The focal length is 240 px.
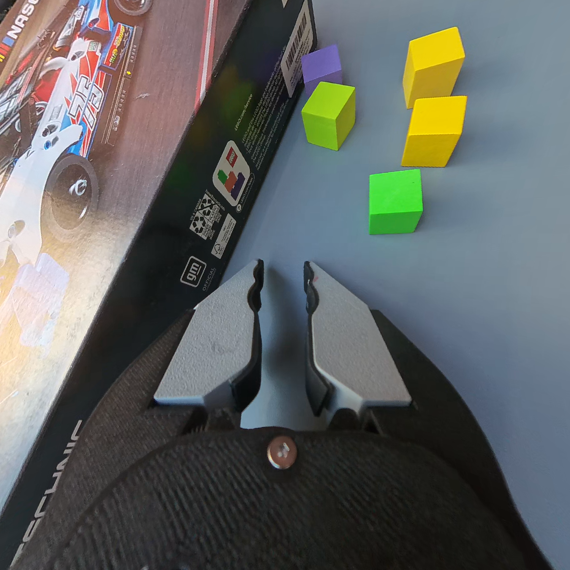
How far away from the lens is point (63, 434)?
0.10m

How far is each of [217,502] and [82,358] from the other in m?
0.09

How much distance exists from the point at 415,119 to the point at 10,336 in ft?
0.76

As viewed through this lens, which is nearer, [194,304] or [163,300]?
[163,300]

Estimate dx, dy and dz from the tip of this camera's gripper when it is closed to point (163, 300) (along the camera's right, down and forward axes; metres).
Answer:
(-0.064, 0.023, -0.026)

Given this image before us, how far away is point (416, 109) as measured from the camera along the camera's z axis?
0.440 ft

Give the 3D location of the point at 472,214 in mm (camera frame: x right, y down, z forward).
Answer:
(106, -40, 136)

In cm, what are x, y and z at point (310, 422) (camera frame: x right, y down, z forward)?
(1.4, 7.6, 13.2)

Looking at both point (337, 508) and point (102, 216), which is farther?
point (102, 216)

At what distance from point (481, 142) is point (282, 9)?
0.474ft

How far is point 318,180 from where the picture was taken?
0.556ft

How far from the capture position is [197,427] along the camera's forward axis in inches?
2.44

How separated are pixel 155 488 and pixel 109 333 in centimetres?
8.2

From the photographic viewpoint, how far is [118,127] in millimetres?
131

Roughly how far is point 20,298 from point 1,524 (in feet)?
0.30

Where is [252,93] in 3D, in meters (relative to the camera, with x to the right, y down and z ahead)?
(-0.020, -0.114, 0.142)

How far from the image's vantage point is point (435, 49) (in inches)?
5.55

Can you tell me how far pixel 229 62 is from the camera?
4.83 inches

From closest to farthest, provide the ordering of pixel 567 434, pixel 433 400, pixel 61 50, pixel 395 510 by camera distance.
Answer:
1. pixel 395 510
2. pixel 433 400
3. pixel 567 434
4. pixel 61 50

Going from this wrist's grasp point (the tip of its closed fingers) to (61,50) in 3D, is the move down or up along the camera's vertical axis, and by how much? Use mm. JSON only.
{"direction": "up", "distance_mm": 155}

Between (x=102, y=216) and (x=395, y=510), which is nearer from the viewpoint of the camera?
(x=395, y=510)

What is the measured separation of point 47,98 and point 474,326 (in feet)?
0.99

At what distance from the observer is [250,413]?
14.2 cm

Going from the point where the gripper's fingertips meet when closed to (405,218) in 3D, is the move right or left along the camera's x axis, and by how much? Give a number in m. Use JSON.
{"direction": "right", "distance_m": 0.065}

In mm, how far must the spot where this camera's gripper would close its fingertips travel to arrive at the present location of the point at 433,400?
108

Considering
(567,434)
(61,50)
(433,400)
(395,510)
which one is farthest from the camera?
(61,50)

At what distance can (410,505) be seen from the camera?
43mm
